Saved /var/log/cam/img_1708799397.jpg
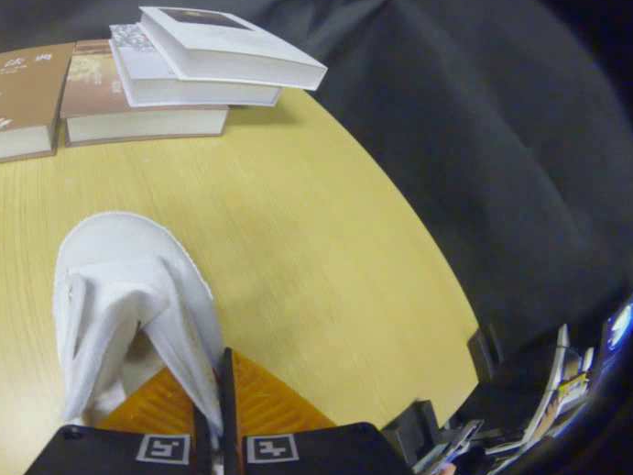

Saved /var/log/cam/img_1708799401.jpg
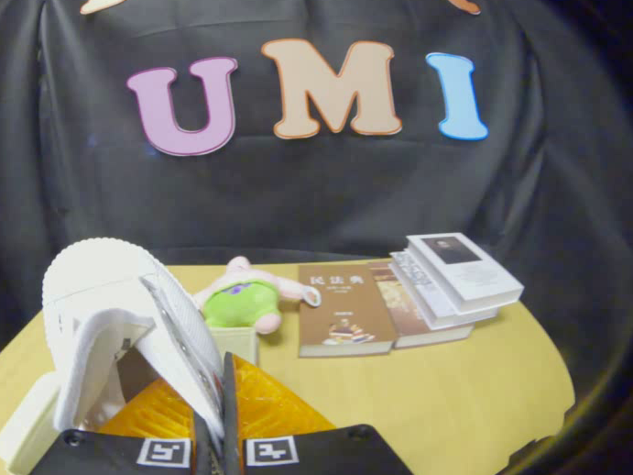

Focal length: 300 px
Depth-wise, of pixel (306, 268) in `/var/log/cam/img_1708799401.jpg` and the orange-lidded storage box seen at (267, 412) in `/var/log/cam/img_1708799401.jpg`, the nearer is the orange-lidded storage box seen at (267, 412) in `/var/log/cam/img_1708799401.jpg`.
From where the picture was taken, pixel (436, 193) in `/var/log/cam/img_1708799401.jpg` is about 911 mm away.
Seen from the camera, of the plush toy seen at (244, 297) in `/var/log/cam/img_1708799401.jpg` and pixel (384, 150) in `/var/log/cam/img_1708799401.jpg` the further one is pixel (384, 150) in `/var/log/cam/img_1708799401.jpg`.
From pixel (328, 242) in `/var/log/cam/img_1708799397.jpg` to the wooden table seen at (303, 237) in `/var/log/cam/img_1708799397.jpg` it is 27 mm.
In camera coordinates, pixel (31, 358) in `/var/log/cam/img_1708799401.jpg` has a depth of 338 mm.
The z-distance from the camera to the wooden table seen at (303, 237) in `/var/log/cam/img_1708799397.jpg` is 276 mm.
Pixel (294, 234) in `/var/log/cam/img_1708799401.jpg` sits 911 mm from the camera.
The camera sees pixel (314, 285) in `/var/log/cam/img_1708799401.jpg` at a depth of 644 mm.
